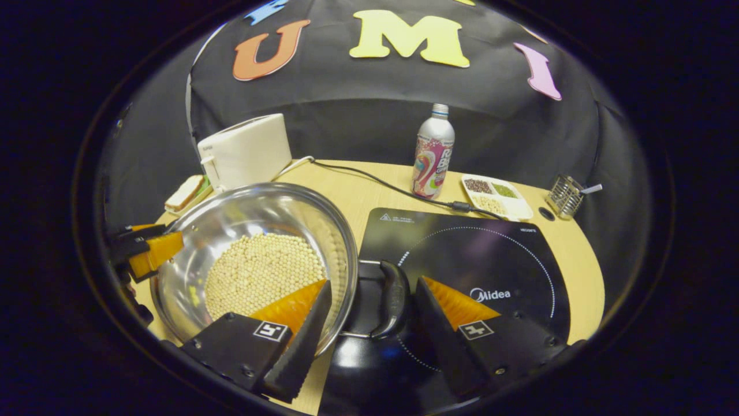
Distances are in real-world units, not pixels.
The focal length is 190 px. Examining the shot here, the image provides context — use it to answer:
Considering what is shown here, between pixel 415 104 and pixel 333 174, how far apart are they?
1.108 ft

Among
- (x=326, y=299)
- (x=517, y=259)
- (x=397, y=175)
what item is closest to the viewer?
(x=326, y=299)

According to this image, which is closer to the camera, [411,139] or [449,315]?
[449,315]

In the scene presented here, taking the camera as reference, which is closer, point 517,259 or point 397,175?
point 517,259

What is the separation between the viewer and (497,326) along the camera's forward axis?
0.06m

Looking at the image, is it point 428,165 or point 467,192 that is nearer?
point 428,165

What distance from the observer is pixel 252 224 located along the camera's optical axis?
23.3 centimetres

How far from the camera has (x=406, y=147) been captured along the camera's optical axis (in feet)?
1.80

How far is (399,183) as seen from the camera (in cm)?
39.9

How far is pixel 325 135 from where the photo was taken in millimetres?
545

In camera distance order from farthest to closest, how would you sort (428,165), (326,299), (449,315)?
(428,165), (326,299), (449,315)

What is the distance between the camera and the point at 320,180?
1.342 feet

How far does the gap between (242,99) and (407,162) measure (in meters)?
0.65

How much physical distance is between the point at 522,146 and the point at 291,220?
72.2 centimetres

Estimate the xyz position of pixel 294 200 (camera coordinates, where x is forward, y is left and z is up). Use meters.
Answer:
(0.221, 0.096, 0.017)

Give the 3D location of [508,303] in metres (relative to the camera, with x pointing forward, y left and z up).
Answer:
(0.126, -0.137, -0.104)

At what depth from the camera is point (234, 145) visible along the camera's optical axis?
265 millimetres

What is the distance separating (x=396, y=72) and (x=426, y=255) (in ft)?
1.77

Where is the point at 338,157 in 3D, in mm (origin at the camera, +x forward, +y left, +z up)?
(597, 110, 207)

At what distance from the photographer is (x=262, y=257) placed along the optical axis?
20.6 centimetres

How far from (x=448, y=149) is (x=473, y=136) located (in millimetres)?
306

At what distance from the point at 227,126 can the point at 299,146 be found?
345 mm

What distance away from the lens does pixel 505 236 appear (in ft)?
0.67
